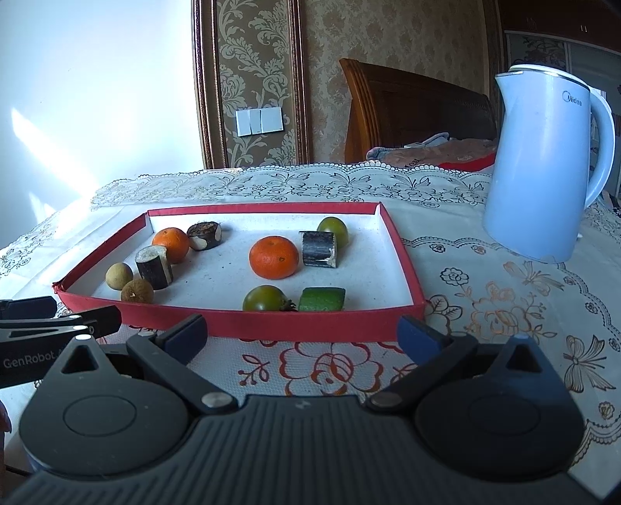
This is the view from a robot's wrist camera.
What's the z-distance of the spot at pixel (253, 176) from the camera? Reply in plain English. I'd say 59.3 cm.
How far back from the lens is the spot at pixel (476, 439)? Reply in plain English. Roughly 3.9 cm from the viewpoint.
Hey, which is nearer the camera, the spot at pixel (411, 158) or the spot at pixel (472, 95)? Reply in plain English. That would be the spot at pixel (411, 158).
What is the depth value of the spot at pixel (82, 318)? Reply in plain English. About 13.0 cm.
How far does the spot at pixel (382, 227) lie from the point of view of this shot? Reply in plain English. About 31.3 cm from the camera.
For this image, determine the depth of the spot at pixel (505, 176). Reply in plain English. The depth is 28.4 cm.
